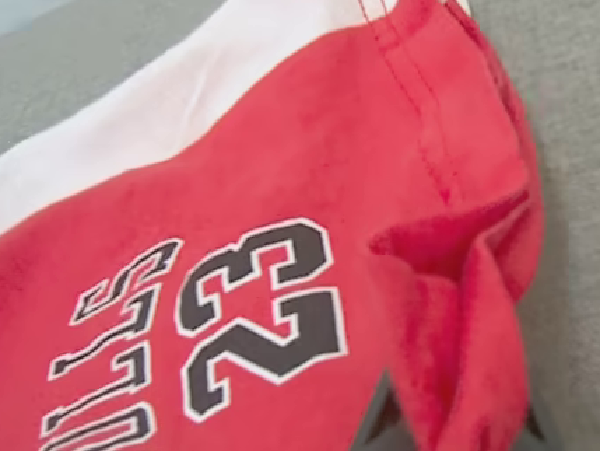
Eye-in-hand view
Prompt: Is point 200,4 further away from the camera than point 298,69?
Response: yes

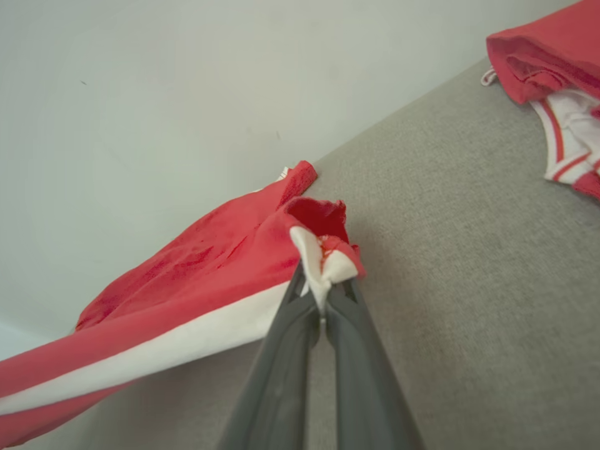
Prompt: Is point 454,283 further away from the camera than point 422,135?
Response: no

